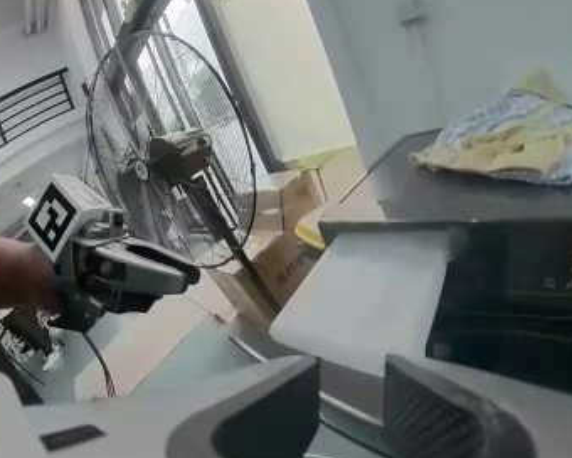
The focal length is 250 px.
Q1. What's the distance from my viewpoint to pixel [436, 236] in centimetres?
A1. 25 cm.

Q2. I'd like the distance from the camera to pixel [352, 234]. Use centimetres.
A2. 35 cm.

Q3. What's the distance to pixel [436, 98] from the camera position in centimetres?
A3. 74 cm.

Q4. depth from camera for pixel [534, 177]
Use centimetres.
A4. 20 cm.

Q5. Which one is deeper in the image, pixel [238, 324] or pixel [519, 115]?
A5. Pixel [238, 324].

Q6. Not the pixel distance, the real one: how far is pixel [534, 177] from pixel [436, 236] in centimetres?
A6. 14 cm.

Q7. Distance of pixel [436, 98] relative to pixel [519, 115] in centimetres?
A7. 58 cm.

